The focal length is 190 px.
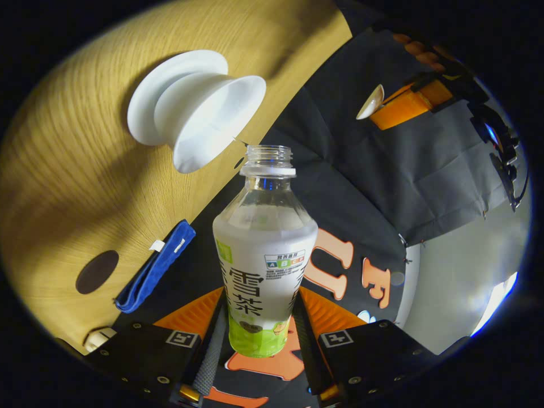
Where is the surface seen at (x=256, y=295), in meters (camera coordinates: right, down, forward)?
(-0.008, 0.055, 0.086)

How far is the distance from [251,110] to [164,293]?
587 millimetres

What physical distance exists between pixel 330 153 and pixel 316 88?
0.41 metres

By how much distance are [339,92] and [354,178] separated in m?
0.58

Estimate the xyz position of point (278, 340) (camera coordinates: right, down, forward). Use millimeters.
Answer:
(8, 127, 109)

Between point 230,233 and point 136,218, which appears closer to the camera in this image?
point 230,233

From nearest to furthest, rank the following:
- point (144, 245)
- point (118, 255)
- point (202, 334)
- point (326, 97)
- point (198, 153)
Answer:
point (202, 334) < point (198, 153) < point (118, 255) < point (144, 245) < point (326, 97)

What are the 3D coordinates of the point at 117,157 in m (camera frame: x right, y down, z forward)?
(-0.124, -0.044, 0.102)

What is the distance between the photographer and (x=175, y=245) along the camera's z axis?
0.43m

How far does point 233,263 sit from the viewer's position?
8.2cm

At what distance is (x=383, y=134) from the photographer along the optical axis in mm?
794

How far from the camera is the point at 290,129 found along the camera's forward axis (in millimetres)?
841

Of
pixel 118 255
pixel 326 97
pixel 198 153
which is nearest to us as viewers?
pixel 198 153

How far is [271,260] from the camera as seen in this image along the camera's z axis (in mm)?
78

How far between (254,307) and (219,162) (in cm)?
39.2

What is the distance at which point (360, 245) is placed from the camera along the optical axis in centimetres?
90.3

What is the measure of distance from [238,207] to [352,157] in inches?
37.67

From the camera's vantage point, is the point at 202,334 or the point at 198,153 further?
the point at 198,153

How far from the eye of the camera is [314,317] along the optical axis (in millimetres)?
83

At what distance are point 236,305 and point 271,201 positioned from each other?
0.245 feet

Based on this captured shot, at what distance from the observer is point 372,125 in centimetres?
79.7

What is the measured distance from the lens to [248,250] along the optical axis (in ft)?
0.25
